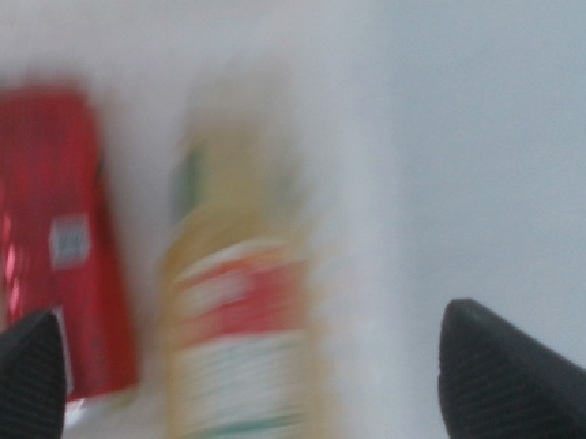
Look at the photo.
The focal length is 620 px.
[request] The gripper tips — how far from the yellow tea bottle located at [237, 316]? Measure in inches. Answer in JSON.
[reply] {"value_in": 5.0}
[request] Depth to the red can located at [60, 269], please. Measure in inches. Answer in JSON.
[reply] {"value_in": 10.8}
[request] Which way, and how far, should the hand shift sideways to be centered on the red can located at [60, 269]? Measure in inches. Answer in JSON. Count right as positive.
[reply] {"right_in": -3.2}
